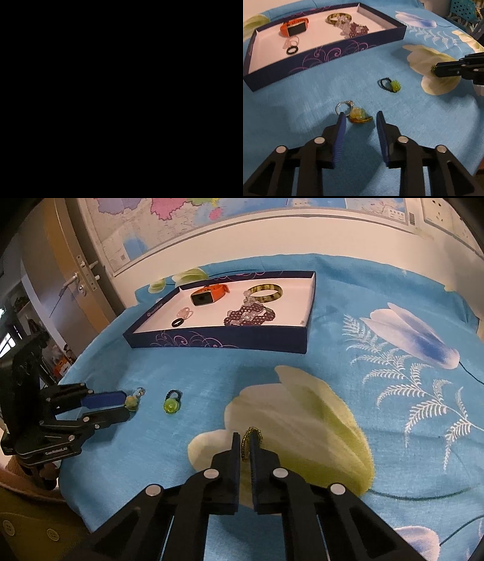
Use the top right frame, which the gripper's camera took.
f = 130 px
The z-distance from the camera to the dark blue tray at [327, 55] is 17.6 centimeters.
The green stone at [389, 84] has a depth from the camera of 17.1 centimeters.
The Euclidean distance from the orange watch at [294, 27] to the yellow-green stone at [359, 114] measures 22.1 centimeters.
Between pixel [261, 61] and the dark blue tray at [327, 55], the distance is 12.9 centimeters.
